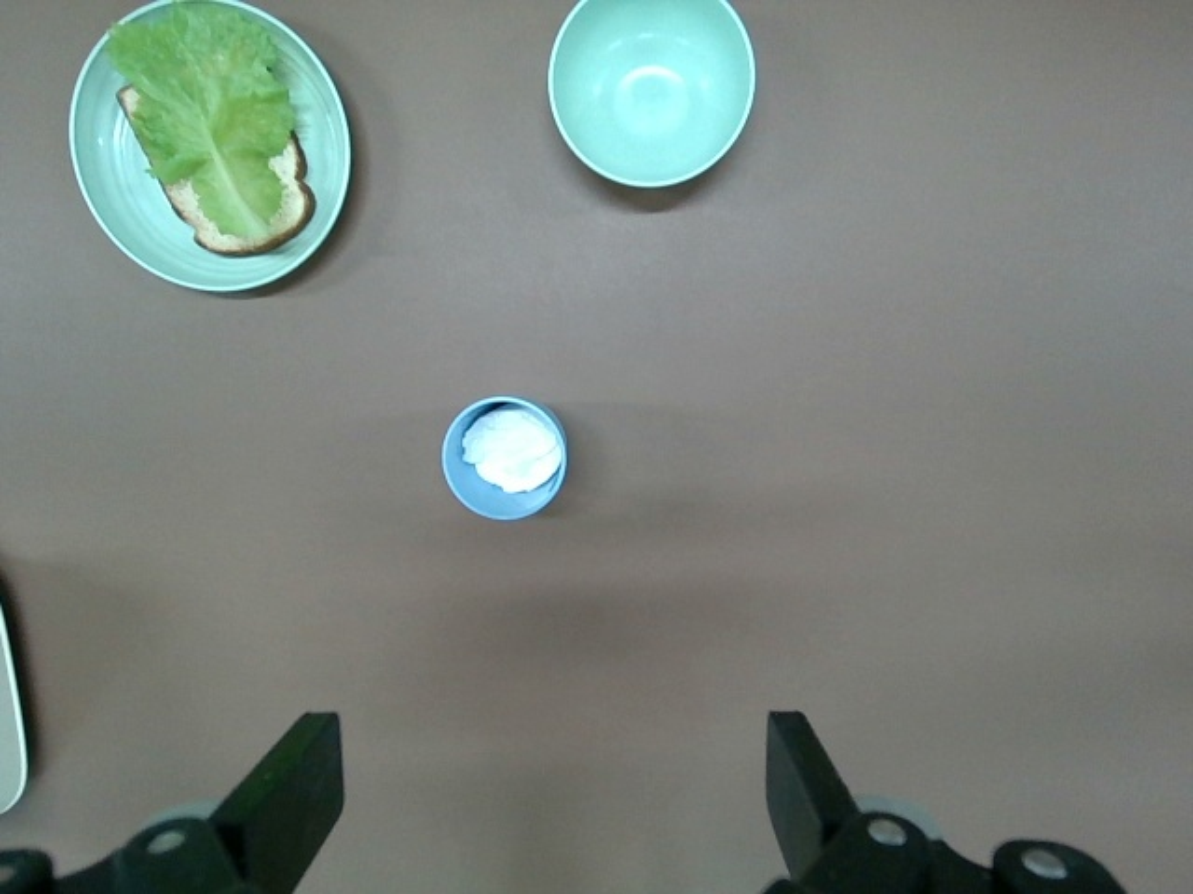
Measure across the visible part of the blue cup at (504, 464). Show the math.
Physical span: about 8.9 cm
Edges: (504, 397), (504, 520)
Span in the image = 520 - 397 = 123 px
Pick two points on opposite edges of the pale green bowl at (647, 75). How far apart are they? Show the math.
Physical span: about 13.6 cm
Edges: (548, 94), (754, 94)
Span in the image = 754 - 548 = 206 px
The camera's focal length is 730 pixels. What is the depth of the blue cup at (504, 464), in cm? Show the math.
Depth = focal length * physical span / span in the image = 730 * 8.9 / 123 = 52.8 cm
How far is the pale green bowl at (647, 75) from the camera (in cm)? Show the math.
Depth = focal length * physical span / span in the image = 730 * 13.6 / 206 = 48.2 cm
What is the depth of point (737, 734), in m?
0.593
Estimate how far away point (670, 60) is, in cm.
50.2
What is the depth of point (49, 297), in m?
0.549
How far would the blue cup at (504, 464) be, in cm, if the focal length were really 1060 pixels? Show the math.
Depth = focal length * physical span / span in the image = 1060 * 8.9 / 123 = 76.7 cm
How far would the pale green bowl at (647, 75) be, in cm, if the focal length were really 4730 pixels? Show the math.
Depth = focal length * physical span / span in the image = 4730 * 13.6 / 206 = 312.3 cm
